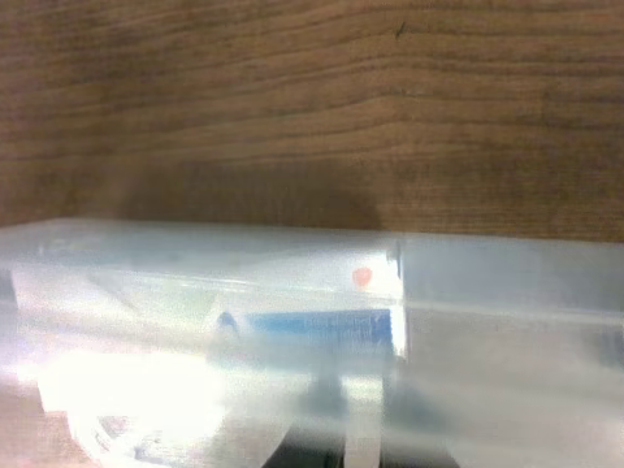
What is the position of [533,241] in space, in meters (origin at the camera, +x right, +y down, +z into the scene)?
(0.066, 0.002, 0.121)

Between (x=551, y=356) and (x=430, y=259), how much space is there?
0.155ft

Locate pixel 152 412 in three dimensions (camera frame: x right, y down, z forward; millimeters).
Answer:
(-66, 75, 181)

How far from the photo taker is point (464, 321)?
13.0 cm

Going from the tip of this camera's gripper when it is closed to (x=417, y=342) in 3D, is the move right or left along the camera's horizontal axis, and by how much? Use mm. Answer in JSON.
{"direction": "right", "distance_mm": 28}

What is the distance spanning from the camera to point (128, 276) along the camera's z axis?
0.557ft

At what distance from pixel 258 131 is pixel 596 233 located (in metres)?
0.108

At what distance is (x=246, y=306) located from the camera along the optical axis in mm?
155

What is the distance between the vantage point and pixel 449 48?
11.7cm

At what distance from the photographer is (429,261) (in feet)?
0.430

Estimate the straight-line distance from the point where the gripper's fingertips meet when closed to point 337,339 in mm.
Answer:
52

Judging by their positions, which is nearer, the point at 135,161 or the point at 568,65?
the point at 568,65

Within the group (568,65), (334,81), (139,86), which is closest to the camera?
(568,65)

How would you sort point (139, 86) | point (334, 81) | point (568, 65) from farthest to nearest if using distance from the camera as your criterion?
1. point (139, 86)
2. point (334, 81)
3. point (568, 65)

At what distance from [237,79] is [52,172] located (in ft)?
0.288

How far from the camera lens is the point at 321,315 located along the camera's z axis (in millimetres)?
146

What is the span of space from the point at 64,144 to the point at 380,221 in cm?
12.4

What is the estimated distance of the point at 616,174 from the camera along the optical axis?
11.0 cm

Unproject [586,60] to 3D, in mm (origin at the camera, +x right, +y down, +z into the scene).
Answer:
(74, -47, 107)

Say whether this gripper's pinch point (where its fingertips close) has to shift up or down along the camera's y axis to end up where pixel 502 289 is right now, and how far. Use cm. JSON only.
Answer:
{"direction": "up", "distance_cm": 1.8}

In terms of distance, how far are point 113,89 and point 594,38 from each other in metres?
0.153

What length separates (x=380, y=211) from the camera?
134 millimetres

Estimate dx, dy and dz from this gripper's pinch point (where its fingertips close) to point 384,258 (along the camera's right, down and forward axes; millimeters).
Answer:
(16, -27, 41)

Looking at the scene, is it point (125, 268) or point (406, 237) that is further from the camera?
point (125, 268)

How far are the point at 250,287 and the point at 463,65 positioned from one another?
0.100 m

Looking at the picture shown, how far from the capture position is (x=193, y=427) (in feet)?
0.579

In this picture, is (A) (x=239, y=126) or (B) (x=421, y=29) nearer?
(B) (x=421, y=29)
